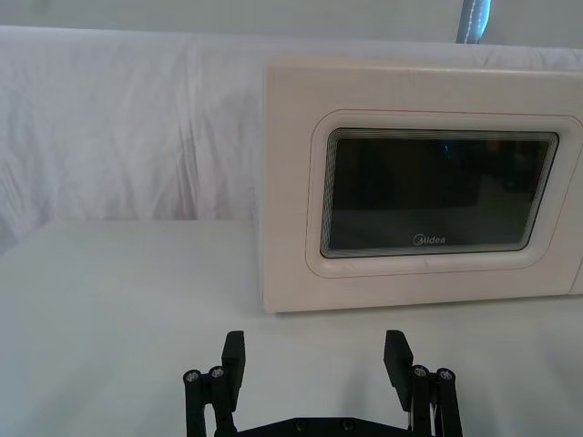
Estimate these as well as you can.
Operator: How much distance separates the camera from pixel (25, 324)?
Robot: Approximately 36.6 cm
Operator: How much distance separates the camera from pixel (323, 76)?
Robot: Approximately 27.9 cm
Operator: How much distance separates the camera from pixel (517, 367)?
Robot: Approximately 32.2 cm
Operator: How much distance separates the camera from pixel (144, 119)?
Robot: Approximately 62.1 cm
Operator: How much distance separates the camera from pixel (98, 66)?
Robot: Approximately 58.6 cm
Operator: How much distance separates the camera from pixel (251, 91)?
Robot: Approximately 62.2 cm
